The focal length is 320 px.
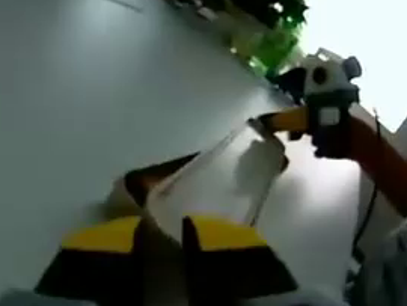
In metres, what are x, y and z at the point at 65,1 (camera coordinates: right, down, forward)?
(-0.192, -0.207, 0.371)

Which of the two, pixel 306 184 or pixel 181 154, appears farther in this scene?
pixel 306 184

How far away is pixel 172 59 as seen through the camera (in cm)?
46.7

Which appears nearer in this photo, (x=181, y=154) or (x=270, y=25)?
(x=181, y=154)

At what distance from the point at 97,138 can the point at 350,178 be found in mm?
559

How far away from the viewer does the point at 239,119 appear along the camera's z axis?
435 millimetres

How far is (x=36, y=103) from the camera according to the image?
185 millimetres

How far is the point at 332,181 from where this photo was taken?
1.620 ft

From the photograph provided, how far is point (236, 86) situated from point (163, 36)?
16.7cm

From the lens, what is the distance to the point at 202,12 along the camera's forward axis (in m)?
1.27

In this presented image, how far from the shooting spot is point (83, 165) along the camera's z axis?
0.578 feet

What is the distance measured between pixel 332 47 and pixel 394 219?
1.47 metres

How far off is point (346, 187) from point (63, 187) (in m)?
0.50

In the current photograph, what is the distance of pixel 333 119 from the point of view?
0.37 meters

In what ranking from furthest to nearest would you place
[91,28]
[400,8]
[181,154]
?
[400,8] → [91,28] → [181,154]

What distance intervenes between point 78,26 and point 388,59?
246.3 cm

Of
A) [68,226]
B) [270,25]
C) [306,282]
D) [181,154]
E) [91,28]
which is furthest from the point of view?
[270,25]

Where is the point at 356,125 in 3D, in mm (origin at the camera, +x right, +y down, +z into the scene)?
(220, -28, 415)

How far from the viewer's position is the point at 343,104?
0.41 metres

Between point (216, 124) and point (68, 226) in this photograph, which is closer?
point (68, 226)

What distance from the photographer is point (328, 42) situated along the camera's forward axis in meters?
2.36

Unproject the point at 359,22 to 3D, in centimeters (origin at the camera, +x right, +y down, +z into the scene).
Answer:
(131.2, -98.3, 219.5)

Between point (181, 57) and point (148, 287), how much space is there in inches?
16.94
